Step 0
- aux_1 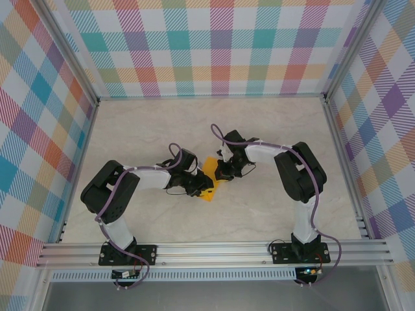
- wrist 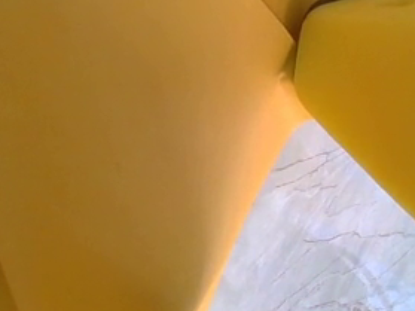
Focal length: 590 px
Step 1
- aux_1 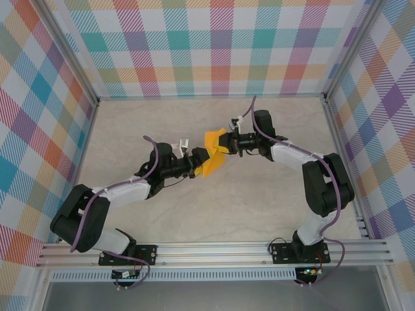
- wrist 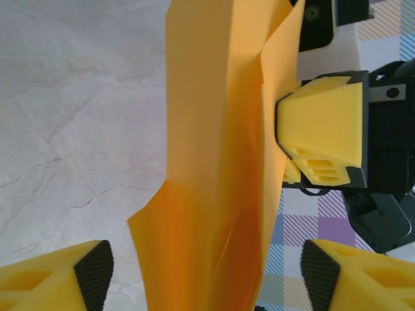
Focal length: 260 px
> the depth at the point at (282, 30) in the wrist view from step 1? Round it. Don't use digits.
ten centimetres
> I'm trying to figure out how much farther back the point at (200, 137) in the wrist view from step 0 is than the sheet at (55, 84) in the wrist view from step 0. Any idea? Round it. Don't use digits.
two centimetres
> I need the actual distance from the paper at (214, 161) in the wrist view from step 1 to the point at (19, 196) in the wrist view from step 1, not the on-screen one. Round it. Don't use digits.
seventeen centimetres
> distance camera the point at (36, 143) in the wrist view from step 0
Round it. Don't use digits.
seven centimetres
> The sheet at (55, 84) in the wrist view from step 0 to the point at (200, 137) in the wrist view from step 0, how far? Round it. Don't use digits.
three centimetres
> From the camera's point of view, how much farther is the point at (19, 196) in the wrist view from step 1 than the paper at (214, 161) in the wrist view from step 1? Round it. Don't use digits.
nine centimetres
